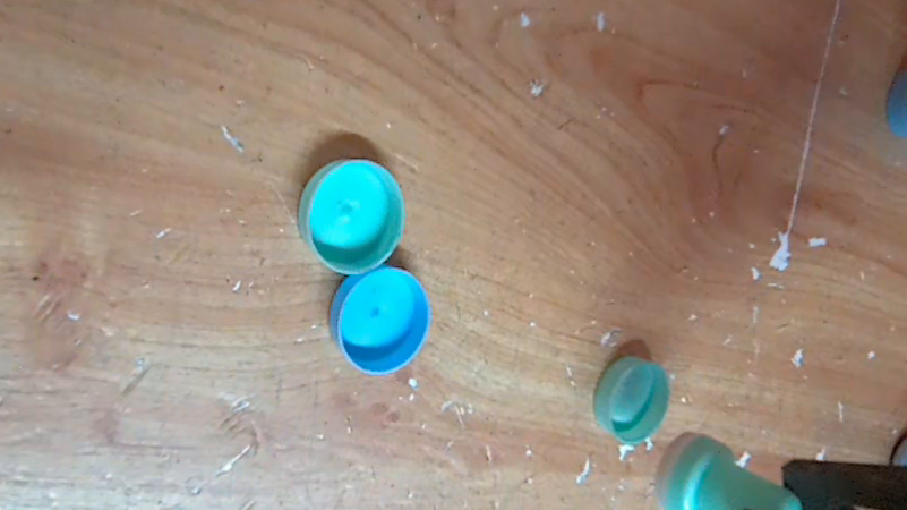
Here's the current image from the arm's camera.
- If this image were a map with north pointing up, which of the teal cap at <353, 195> or the blue cap at <384, 313> would lie further north? Return JSON.
- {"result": "the teal cap"}
- Using top-left origin pixel coordinates, which of the teal cap at <353, 195> or the blue cap at <384, 313> has the minimum vertical coordinate? Return JSON.
- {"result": "the teal cap"}
